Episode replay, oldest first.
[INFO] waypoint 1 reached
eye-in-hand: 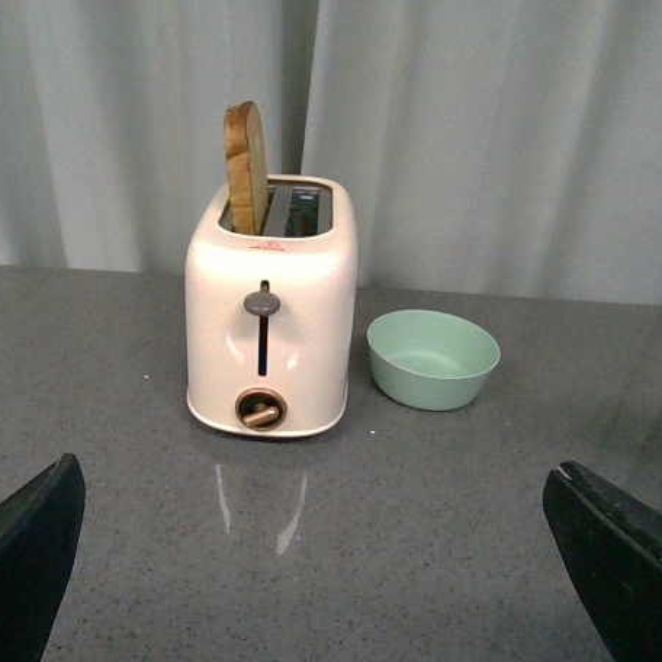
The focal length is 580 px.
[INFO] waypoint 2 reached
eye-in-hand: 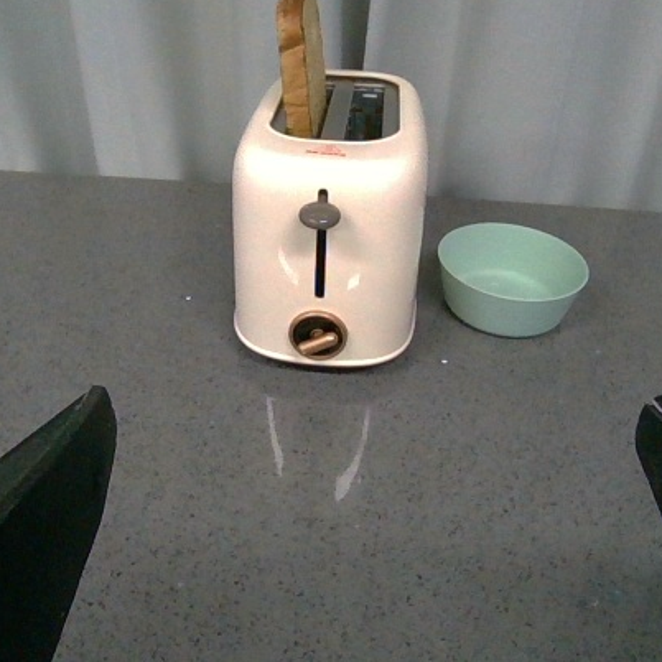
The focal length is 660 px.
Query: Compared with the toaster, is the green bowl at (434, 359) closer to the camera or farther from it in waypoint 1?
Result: farther
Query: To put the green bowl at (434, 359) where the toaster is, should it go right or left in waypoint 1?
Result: left
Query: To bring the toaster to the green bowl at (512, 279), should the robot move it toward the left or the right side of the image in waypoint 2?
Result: right
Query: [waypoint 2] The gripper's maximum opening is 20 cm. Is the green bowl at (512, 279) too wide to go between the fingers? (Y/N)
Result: N
